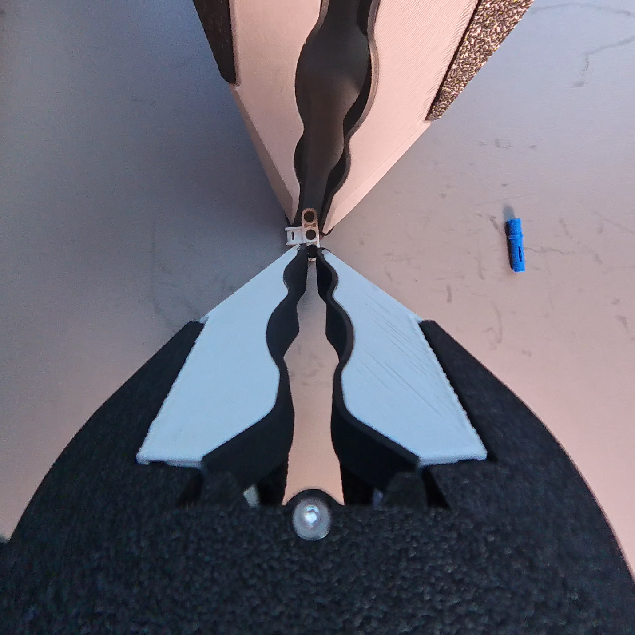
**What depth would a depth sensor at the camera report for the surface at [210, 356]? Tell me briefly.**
Depth: 86 mm.

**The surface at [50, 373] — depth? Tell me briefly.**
180 mm or so.

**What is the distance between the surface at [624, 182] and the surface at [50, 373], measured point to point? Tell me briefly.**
About 283 mm, straight-line.

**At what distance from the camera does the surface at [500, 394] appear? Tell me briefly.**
The surface at [500, 394] sits about 78 mm away.

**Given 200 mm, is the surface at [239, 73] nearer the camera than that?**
Yes

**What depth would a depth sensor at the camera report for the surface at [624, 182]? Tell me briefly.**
The camera is 155 mm from the surface at [624, 182].

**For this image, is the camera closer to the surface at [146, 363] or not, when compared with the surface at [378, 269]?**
Yes

